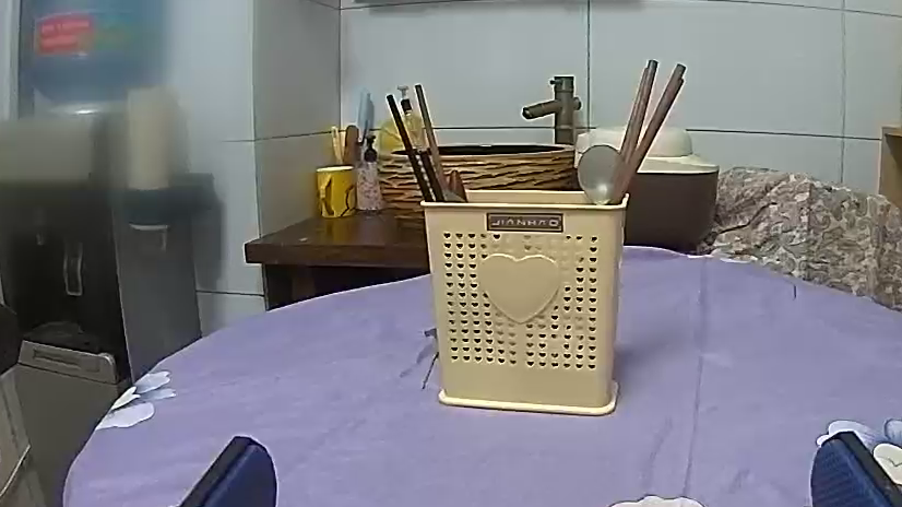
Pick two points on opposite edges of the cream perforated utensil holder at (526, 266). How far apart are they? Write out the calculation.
Real size ≈ 12.9 cm
Edge pixels: (434, 296), (616, 304)
Size in the image = √((616 - 434)² + (304 - 296)²) = 182 px
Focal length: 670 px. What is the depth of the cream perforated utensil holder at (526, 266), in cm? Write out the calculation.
Depth = focal length × real size / size in the image = 670 × 12.9 / 182 = 47.5 cm
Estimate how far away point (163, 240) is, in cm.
102.3
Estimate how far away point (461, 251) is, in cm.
46.5
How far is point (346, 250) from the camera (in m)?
1.108
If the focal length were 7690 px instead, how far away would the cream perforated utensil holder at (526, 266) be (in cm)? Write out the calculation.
Depth = focal length × real size / size in the image = 7690 × 12.9 / 182 = 545.1 cm
